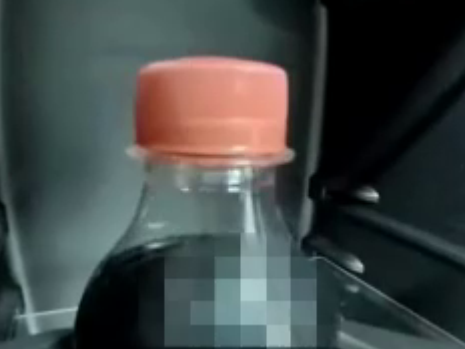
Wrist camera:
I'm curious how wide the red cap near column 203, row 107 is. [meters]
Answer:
0.026 meters
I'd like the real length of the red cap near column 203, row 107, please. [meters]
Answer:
0.042 meters
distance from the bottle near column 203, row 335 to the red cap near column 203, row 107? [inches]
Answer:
2.3 inches
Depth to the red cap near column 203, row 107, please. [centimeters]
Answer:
7.5 centimeters
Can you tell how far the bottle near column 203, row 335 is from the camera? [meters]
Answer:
0.075 meters
